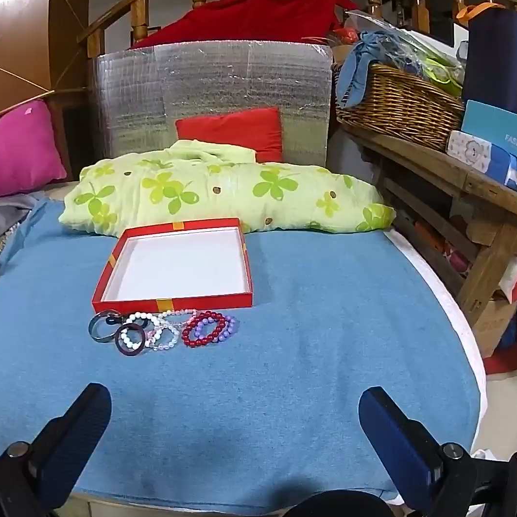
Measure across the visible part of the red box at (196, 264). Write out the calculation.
Actual span ≈ 28.5 cm
Edge pixels: (103, 270), (248, 262)
Apparent span = √((248 - 103)² + (270 - 262)²) = 145 px
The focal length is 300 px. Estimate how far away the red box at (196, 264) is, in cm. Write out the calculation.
Depth = focal length × actual span / apparent span = 300 × 28.5 / 145 = 59.0 cm
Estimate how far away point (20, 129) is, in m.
0.733
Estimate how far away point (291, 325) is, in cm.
44.8
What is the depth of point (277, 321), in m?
0.455
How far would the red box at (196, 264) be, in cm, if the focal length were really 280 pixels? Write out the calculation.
Depth = focal length × actual span / apparent span = 280 × 28.5 / 145 = 55.0 cm
